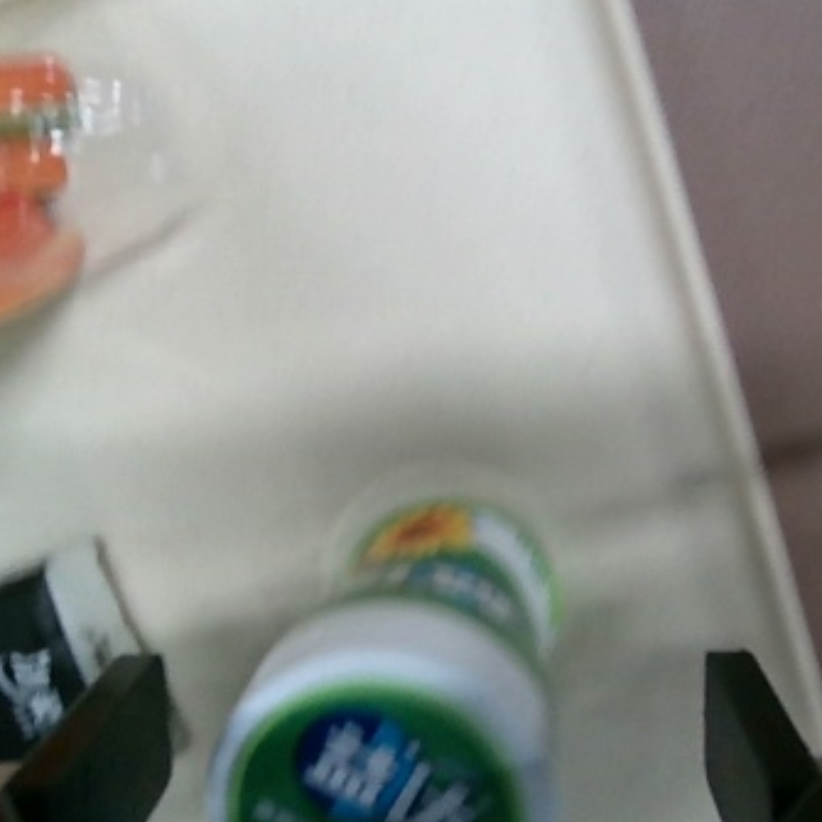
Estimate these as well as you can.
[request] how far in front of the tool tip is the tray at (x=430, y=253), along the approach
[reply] 2.6in in the pointing direction.
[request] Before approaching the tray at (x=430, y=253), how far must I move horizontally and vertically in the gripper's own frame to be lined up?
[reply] The gripper should go 0.3in left and 2.5in up.
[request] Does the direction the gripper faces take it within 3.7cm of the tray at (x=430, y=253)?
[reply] no
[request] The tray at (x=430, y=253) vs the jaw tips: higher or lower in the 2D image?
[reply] The tray at (x=430, y=253) is higher in the 2D image.
